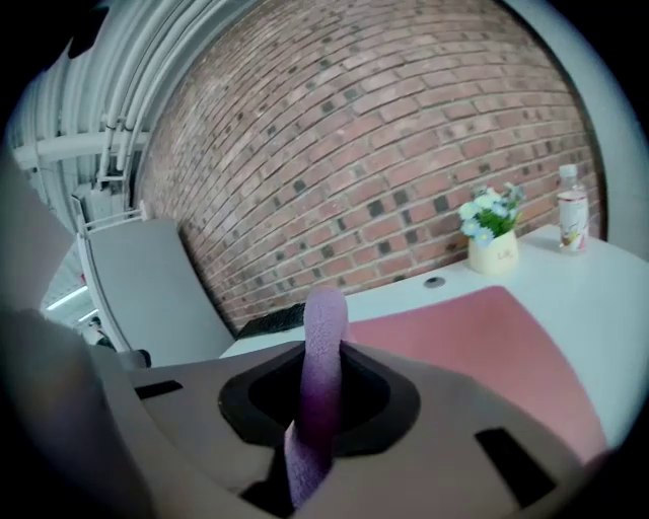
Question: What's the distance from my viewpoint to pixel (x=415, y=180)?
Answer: 35.5 centimeters.

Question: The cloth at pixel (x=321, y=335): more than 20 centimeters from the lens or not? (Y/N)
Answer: N.

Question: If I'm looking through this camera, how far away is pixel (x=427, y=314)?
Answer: 26.3 centimeters.

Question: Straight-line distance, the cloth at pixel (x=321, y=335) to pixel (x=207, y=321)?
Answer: 94.2 centimeters.

